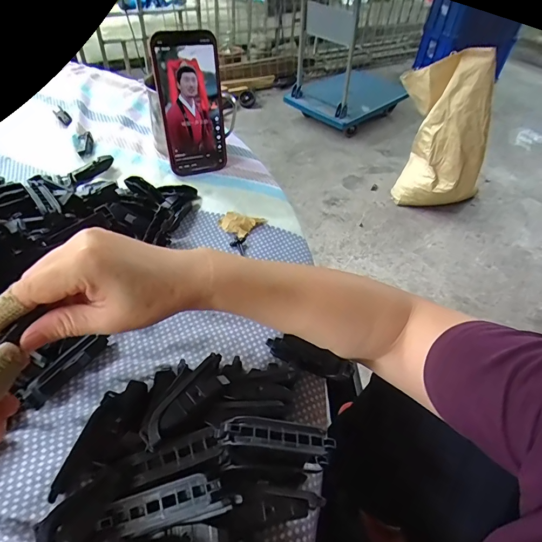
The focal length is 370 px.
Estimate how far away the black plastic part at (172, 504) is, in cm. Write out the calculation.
Edge pixels: (97, 528), (221, 486)
Actual size across the line of sight ≈ 7.6 cm
Size in the image = √((221 - 97)² + (528 - 486)²) = 131 px
Distance = focal length · actual size / size in the image = 370 · 7.6 / 131 = 21.5 cm
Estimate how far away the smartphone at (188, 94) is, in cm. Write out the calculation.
Edge pixels: (181, 30), (198, 173)
Actual size across the line of sight ≈ 17.7 cm
Size in the image = √((198 - 181)² + (173 - 30)²) = 144 px
Distance = focal length · actual size / size in the image = 370 · 17.7 / 144 = 45.5 cm
